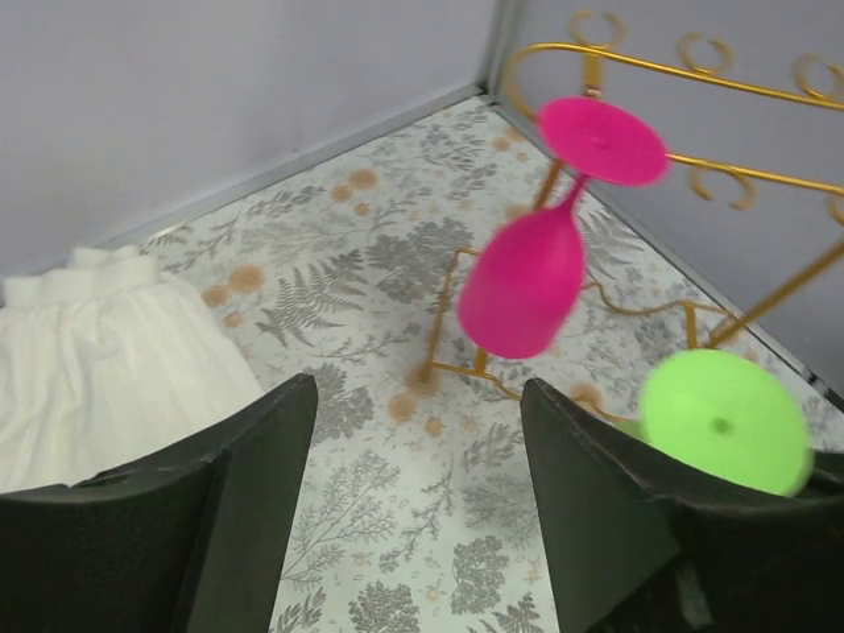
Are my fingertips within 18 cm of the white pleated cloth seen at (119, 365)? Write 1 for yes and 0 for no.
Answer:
0
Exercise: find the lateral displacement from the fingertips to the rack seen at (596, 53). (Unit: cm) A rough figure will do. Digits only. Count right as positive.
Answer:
11
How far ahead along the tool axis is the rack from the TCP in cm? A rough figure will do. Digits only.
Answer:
25
